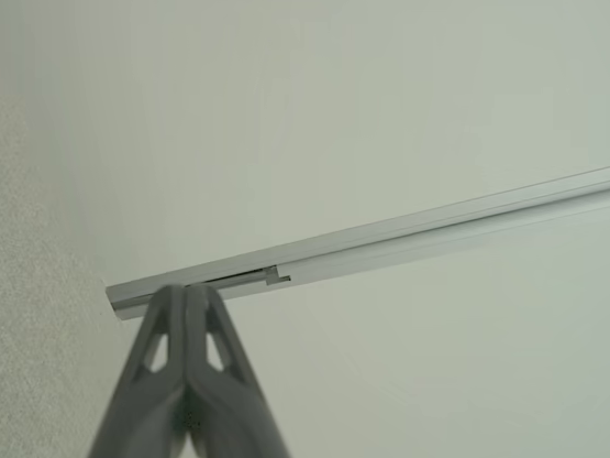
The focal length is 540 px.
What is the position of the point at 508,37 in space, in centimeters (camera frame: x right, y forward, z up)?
(22.5, 67.3, 21.4)

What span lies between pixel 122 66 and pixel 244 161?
191 mm

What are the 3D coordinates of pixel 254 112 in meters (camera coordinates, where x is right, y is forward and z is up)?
(-0.064, 0.680, 0.143)

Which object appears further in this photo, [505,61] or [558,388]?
[558,388]

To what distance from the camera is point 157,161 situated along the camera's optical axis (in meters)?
0.691

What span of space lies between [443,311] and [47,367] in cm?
62.1

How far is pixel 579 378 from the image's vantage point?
0.860 m

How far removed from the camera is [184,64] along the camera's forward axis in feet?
2.132

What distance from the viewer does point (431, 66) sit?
67.8 centimetres

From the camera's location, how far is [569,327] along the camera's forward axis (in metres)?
0.827

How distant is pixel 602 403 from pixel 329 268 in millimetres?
473

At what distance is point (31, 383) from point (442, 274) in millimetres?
616

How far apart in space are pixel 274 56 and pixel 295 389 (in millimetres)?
492

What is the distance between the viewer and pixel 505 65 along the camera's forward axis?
2.248 feet

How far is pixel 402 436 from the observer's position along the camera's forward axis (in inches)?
34.94

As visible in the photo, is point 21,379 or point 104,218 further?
point 104,218

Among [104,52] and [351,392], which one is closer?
[104,52]

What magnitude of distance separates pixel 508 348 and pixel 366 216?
298 mm

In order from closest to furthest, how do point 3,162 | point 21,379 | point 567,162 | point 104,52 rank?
point 21,379, point 3,162, point 104,52, point 567,162

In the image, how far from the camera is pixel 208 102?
66.9 centimetres

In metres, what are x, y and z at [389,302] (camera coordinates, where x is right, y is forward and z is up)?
(0.116, 0.794, -0.105)

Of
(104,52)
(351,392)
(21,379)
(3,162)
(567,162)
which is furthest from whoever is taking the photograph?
(351,392)

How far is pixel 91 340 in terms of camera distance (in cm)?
35.4
